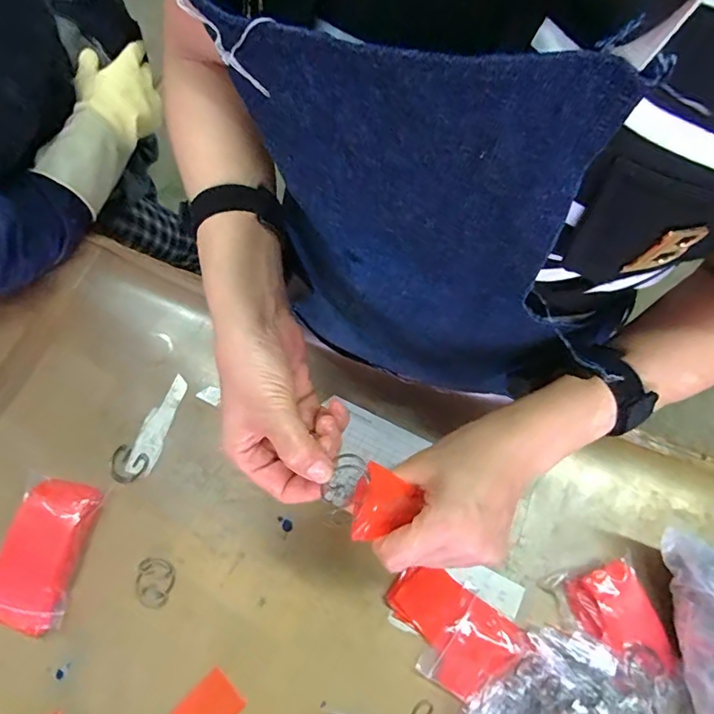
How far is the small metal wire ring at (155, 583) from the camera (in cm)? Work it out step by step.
Edge pixels: (155, 557), (155, 609)
Physical size ~ 4.9 cm
Size in pixels = 609 - 557 = 52 px
Focal length ~ 470 px
Distance from the camera = focal length * physical size / size in pixels = 470 * 4.9 / 52 = 44.3 cm
